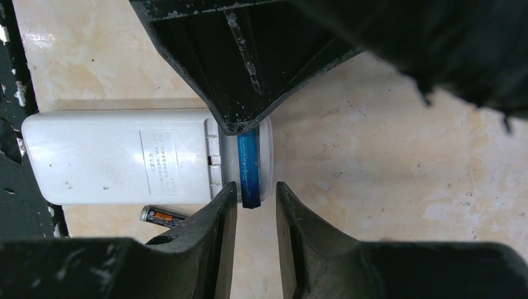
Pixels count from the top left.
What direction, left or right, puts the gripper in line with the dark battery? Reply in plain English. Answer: From the hand's current position, the dark battery is to the left.
